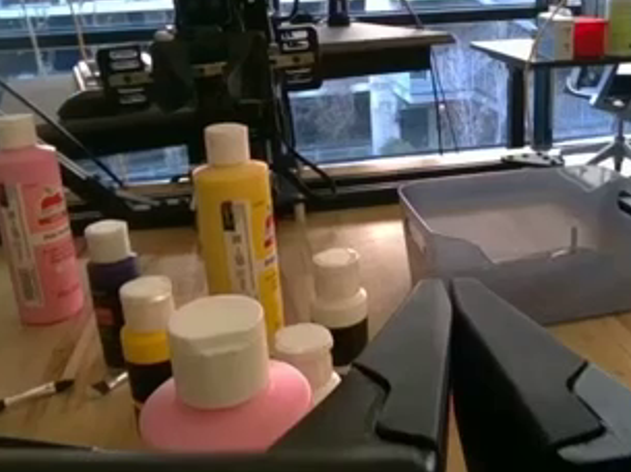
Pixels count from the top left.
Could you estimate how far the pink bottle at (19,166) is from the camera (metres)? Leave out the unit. 0.505
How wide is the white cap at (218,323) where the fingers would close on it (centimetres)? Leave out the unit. 2.5
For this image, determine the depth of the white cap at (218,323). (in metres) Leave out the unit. 0.186
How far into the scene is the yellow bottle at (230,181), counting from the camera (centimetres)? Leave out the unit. 42.7
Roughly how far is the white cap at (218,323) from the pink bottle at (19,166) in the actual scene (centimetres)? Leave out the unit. 40.1
